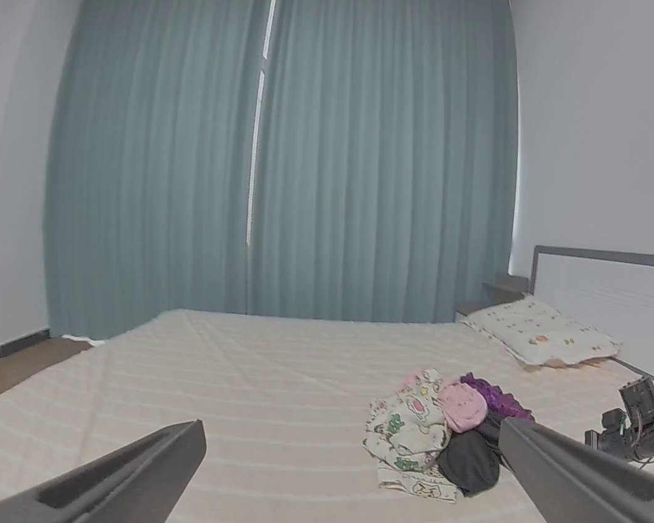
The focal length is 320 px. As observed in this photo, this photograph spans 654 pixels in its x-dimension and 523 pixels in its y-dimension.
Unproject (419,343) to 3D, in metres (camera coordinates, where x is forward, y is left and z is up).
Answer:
(1.322, -0.393, -0.353)

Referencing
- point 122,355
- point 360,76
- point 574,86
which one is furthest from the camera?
point 360,76

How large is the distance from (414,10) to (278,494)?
8.477 ft

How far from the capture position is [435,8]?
1803 millimetres

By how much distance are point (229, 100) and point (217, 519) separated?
2.101m

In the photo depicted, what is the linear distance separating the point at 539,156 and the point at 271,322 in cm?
177.7

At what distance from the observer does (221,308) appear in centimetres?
200.6

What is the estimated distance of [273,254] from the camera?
197.6 cm

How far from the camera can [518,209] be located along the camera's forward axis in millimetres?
1854

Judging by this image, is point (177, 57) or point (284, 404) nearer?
point (284, 404)

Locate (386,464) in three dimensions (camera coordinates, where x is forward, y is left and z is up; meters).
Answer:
(0.547, -0.111, -0.391)

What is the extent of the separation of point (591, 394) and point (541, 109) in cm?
161.5

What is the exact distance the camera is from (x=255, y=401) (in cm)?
78.9

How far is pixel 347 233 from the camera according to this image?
195.6 centimetres

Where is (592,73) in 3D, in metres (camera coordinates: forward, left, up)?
(1.111, -1.248, 0.915)

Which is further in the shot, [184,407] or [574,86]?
[574,86]

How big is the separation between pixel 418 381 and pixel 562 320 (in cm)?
93.1

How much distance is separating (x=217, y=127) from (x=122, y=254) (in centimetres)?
106.3

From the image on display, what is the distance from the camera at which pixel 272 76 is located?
1871 millimetres

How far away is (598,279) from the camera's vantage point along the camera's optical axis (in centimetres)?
111.5

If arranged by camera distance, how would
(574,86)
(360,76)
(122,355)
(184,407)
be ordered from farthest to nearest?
(360,76) → (574,86) → (122,355) → (184,407)

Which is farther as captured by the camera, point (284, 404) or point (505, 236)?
point (505, 236)

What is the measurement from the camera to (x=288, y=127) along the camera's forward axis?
1.902 meters
